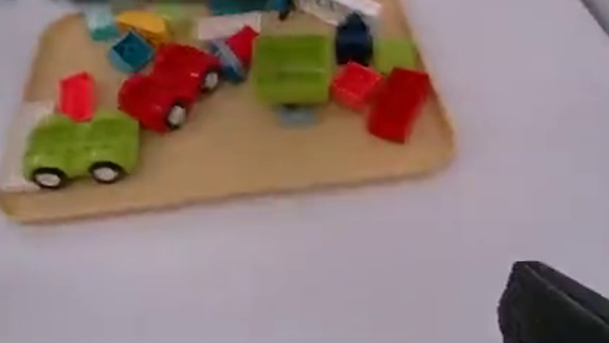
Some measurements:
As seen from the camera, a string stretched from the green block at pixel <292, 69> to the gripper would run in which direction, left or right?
left
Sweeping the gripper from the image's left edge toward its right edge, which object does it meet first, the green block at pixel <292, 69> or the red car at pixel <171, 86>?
the red car
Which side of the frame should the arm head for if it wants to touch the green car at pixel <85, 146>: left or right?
left
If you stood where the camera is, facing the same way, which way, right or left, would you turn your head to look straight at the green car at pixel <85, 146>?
left
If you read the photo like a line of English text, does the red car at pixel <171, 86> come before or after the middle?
before
